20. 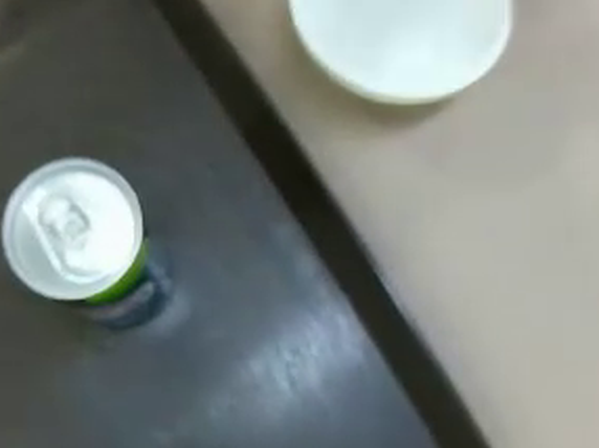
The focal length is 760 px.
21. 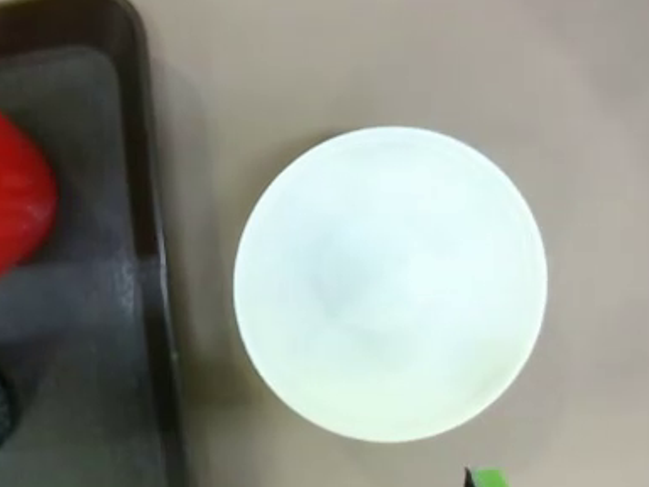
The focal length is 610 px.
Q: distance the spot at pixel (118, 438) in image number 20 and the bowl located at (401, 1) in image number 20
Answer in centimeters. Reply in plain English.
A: Going straight from the spot at pixel (118, 438) in image number 20 to the bowl located at (401, 1) in image number 20 covers 25.8 cm.
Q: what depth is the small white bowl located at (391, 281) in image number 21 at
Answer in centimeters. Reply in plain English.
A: The picture puts the small white bowl located at (391, 281) in image number 21 at a depth of 24.6 cm.
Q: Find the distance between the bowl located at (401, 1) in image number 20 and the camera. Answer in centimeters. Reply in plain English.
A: The camera is separated from the bowl located at (401, 1) in image number 20 by 37.2 cm.
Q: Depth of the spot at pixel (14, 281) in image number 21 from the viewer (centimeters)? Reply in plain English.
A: The spot at pixel (14, 281) in image number 21 is at a depth of 22.9 cm.
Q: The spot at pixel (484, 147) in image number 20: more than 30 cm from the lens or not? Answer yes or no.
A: yes
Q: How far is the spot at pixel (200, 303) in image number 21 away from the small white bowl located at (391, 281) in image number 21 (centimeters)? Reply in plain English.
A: Measured in 3D, the distance from the spot at pixel (200, 303) in image number 21 to the small white bowl located at (391, 281) in image number 21 is 7.7 cm.
